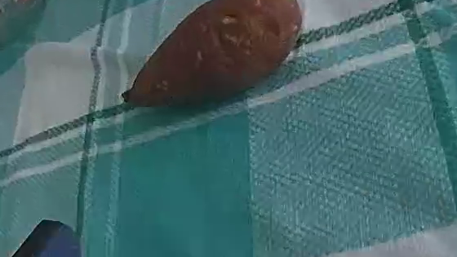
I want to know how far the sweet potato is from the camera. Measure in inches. 7.7 inches.
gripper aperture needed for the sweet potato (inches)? 1.6 inches.
